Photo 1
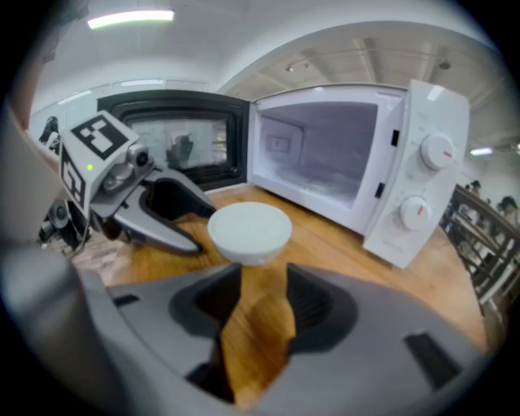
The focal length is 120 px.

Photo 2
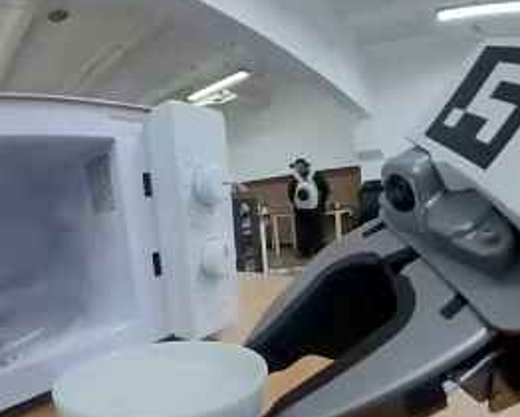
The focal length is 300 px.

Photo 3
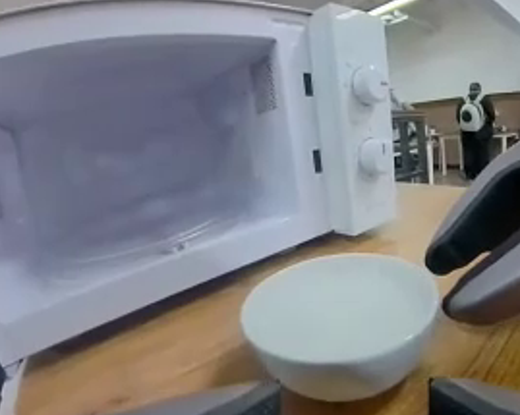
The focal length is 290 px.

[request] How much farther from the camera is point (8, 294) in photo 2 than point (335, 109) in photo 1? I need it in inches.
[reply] 6.2 in
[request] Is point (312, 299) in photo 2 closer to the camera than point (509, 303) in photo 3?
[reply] no
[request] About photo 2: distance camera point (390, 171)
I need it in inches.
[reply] 5.7 in
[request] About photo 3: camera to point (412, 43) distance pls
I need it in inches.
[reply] 168.7 in
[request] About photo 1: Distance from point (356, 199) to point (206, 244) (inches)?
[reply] 9.8 in
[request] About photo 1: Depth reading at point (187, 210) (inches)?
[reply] 6.8 in
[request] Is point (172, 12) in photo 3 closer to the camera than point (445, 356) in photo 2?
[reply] no
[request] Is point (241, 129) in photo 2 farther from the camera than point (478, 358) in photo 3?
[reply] yes
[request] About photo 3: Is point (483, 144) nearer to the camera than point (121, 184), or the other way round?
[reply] point (121, 184)
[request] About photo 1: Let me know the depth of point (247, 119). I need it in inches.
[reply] 11.4 in
